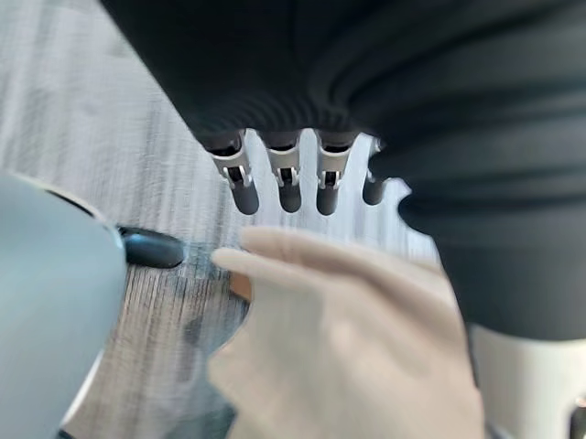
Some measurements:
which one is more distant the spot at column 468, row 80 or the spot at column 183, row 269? The spot at column 183, row 269 is more distant.
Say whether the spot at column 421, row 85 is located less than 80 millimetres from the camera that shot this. yep
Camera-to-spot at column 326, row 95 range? Maybe 73 millimetres.
